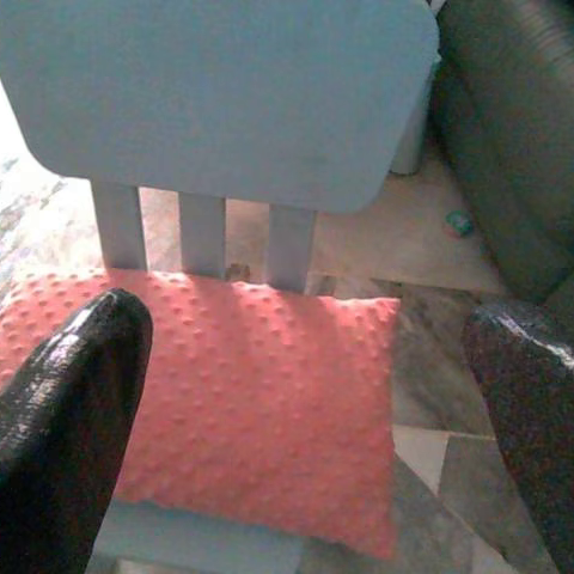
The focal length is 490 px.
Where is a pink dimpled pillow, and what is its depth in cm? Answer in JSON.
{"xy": [208, 395], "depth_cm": 42.9}
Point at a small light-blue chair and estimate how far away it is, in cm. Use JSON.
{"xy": [208, 96], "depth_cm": 40.7}
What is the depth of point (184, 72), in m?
0.40
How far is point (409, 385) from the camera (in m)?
0.87
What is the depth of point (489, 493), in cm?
77.2
